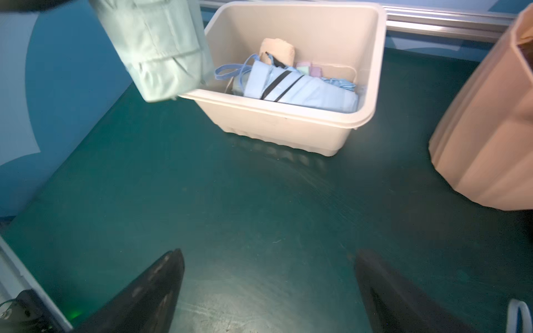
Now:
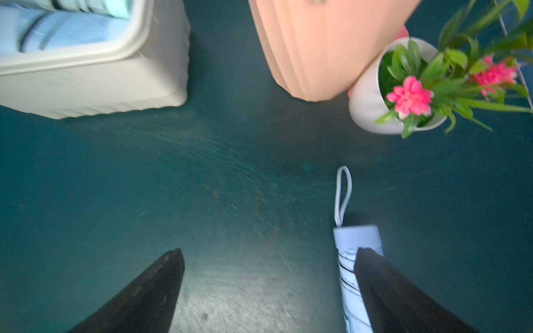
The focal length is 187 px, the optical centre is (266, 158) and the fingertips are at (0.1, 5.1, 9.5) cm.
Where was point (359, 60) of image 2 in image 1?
out of view
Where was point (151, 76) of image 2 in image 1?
[338, 138]
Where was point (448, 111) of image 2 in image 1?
out of view
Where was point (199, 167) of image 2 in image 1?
[337, 222]
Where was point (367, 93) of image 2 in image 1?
out of view
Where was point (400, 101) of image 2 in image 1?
out of view
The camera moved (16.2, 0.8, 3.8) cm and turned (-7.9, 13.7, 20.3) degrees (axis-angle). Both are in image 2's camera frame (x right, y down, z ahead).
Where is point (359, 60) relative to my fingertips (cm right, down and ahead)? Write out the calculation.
Same point in image 1: out of view, so can't triangulate
Depth by eye ≈ 22.1 cm
Right of the camera ≈ 11.1 cm
Down from the camera ≈ -10.8 cm
Offset = (right, down, depth) - fingertips = (11.1, -10.8, 22.1) - (0.1, 5.1, 9.5) = (11.0, -15.9, 12.6) cm
If I closed now, would that point be between the fingertips? no
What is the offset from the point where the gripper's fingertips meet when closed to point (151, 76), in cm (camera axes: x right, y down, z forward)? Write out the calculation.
Same point in image 1: (338, 138)
Lens distortion: small
With the camera's turn undone = (338, 138) rotated by (7.9, -13.7, -20.3) degrees = (277, 98)
Parallax in x = 277 - 151 = 126 px
Pixels from centre = 277 - 266 = 11 px
Depth = (focal length · move right - pixels from centre · move ahead) / parallax = (187 · 16.2 - 11 · 3.8) / 126 = (3029.4 - 41.8) / 126 = 2987.6 / 126 = 23.7 cm
Right of the camera ≈ -14.5 cm
Down from the camera ≈ -9.7 cm
Offset = (right, down, depth) - fingertips = (-14.5, -9.7, 23.7) - (0.1, 5.1, 9.5) = (-14.6, -14.8, 14.2) cm
If I closed now, would that point be between the fingertips? no
